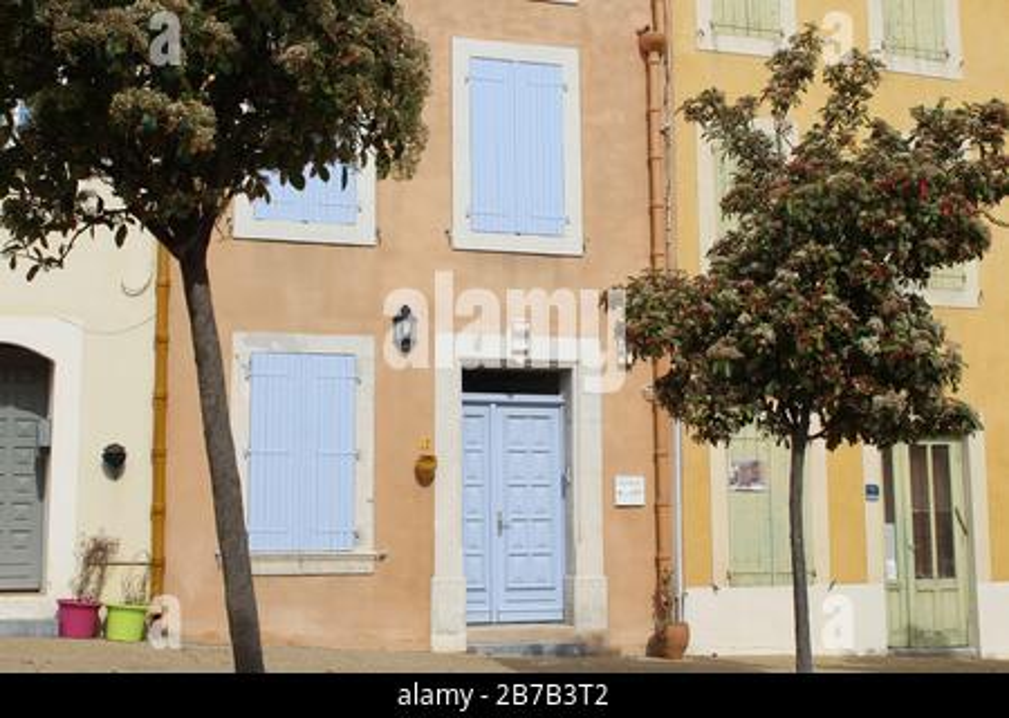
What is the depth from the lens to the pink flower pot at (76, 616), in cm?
1049.2
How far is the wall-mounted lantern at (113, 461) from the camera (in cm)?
1081.2
